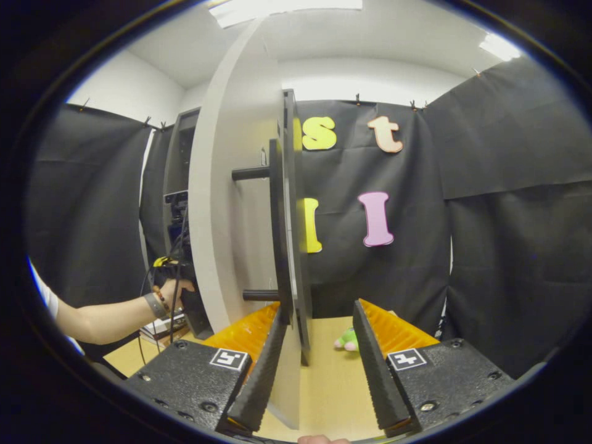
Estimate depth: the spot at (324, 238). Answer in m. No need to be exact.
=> 1.00 metres
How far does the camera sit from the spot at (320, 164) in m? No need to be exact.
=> 1.01 metres
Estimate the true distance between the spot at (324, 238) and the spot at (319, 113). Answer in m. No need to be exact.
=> 0.84 metres
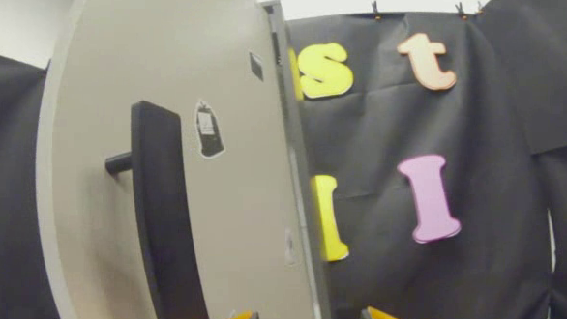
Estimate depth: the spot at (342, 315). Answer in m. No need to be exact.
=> 0.89 metres
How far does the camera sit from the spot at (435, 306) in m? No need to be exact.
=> 0.83 metres
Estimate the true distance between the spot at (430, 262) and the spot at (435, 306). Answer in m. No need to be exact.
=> 0.18 metres
